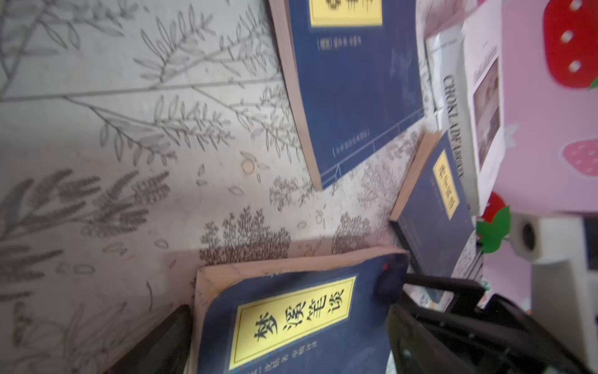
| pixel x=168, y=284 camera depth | 92 millimeters |
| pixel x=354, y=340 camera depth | 163 millimeters |
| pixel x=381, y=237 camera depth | 207 millimeters |
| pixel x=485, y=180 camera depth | 322 millimeters |
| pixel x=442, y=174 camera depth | 256 millimeters |
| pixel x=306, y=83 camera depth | 121 millimeters |
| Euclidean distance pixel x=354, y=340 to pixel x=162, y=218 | 161 millimeters |
